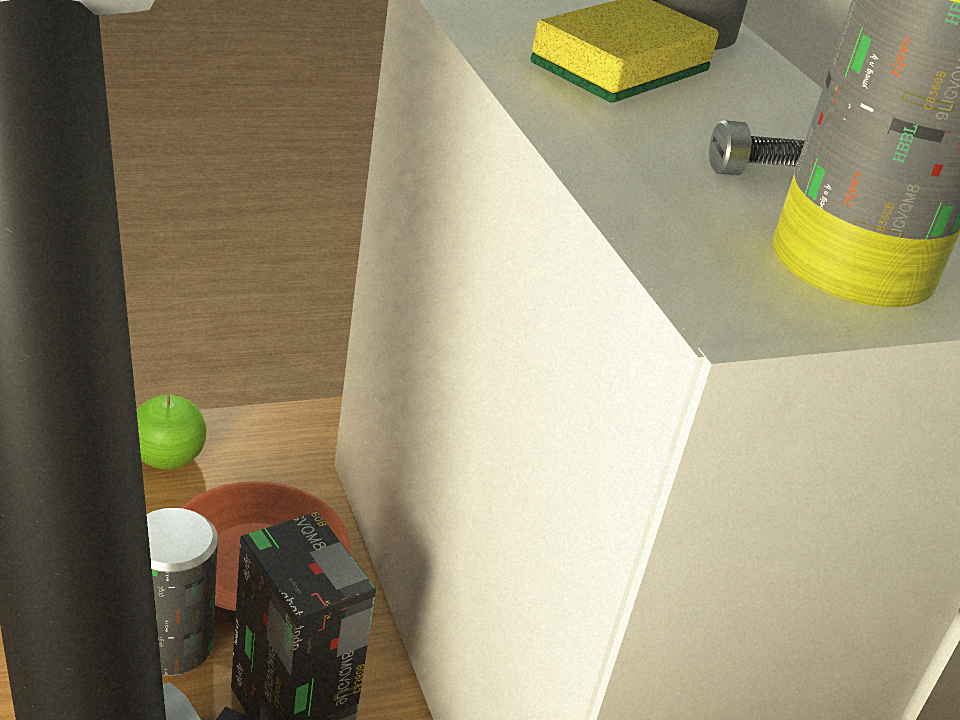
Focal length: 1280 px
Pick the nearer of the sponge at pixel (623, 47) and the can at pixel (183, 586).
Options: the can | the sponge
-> the sponge
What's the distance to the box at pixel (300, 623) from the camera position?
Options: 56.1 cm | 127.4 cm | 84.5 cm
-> 84.5 cm
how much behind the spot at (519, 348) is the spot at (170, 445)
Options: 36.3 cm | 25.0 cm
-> 36.3 cm
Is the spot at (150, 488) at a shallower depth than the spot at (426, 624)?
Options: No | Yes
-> No
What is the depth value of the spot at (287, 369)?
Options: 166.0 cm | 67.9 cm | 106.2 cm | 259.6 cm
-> 259.6 cm
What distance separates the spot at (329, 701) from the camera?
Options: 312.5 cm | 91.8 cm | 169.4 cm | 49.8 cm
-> 91.8 cm
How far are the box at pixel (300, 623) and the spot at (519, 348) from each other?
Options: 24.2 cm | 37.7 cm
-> 24.2 cm
